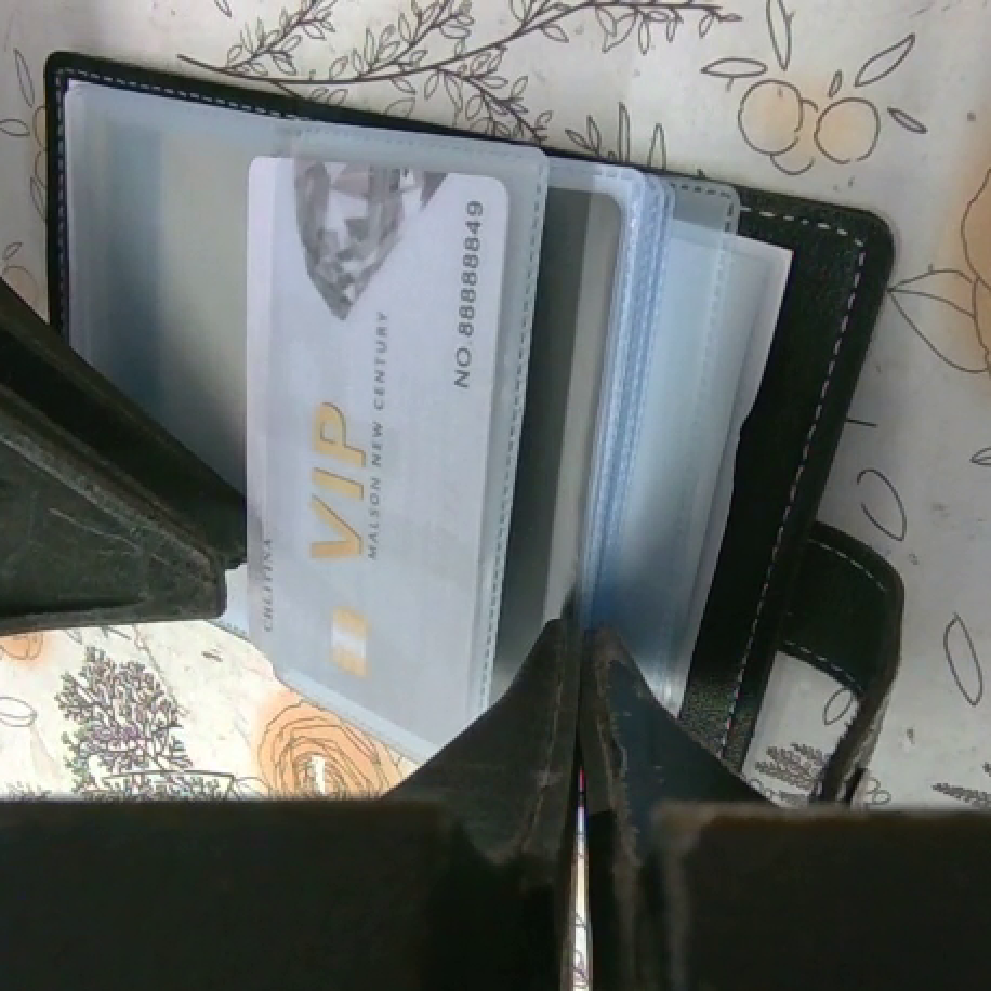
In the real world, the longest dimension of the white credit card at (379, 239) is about 92 mm.
